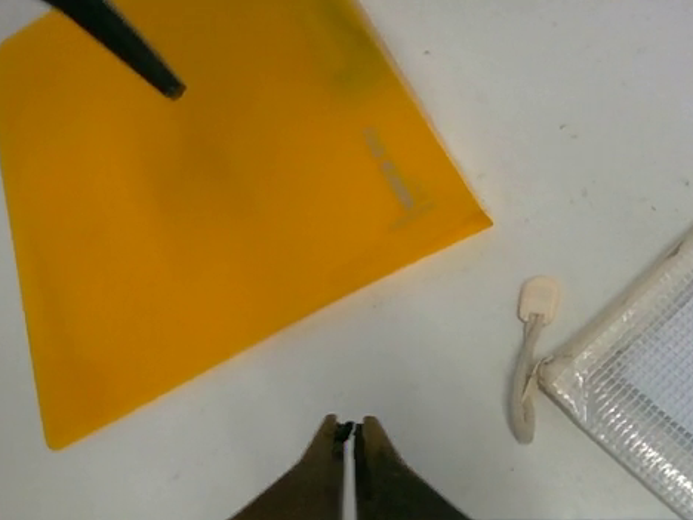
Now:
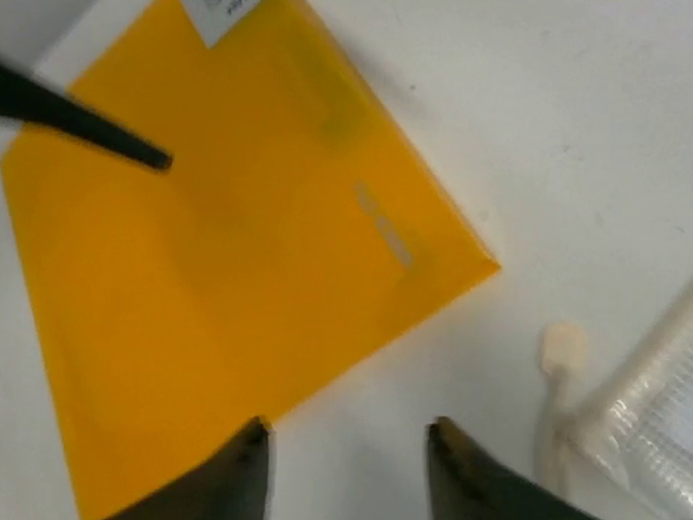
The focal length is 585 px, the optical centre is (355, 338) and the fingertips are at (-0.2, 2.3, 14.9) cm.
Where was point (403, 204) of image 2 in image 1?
[407, 156]
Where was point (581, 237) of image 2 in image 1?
[568, 204]
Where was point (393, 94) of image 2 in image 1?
[407, 55]
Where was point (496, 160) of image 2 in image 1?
[498, 128]
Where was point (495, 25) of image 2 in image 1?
[510, 9]
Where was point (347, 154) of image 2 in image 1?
[357, 104]
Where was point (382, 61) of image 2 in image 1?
[401, 26]
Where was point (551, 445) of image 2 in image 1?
[522, 383]
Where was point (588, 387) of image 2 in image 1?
[560, 334]
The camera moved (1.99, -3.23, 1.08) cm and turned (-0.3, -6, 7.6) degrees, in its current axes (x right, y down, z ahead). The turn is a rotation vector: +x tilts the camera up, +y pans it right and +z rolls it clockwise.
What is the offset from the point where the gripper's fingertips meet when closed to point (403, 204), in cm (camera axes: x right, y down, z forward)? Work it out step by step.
Match in image 1: (407, 156)
Lens distortion: small
Without the rotation = (407, 156) rotated by (0.3, 6, -7.6) degrees = (444, 141)
Disparity in y = 141 - 204 = -63 px
Pixels from centre = 141 - 338 = -197 px
Depth = (focal length * move down - pixels from centre * move ahead) / disparity = (585 * (-3.23) - (-197) * 1.08) / (-63) = (-1889.55 - (-212.76)) / (-63) = -1676.79 / (-63) = 26.6 cm
Right of the camera = (x - centre x) * depth / focal length = (403 - 355) * 26.6 / 585 = 2.2 cm
Down from the camera = (y - centre y) * depth / focal length = (204 - 338) * 26.6 / 585 = -6.1 cm
From the fingertips = (right, down, depth) - fingertips = (2.2, -6.1, 26.6) - (-0.2, 2.3, 14.9) = (2.4, -8.4, 11.7) cm
If I closed now, would that point be between the fingertips? no
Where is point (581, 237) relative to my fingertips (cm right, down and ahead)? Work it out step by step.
Match in image 1: (568, 204)
Lens distortion: small
Without the rotation = (568, 204) rotated by (0.3, 6, -7.6) degrees = (619, 162)
Disparity in y = 162 - 237 = -75 px
Pixels from centre = 162 - 338 = -176 px
Depth = (focal length * move down - pixels from centre * move ahead) / disparity = (585 * (-3.23) - (-176) * 1.08) / (-75) = (-1889.55 - (-190.08)) / (-75) = -1699.47 / (-75) = 22.7 cm
Right of the camera = (x - centre x) * depth / focal length = (581 - 355) * 22.7 / 585 = 8.8 cm
Down from the camera = (y - centre y) * depth / focal length = (237 - 338) * 22.7 / 585 = -3.9 cm
From the fingertips = (right, down, depth) - fingertips = (8.8, -3.9, 22.7) - (-0.2, 2.3, 14.9) = (9.0, -6.2, 7.8) cm
If I closed now, would that point be between the fingertips? no
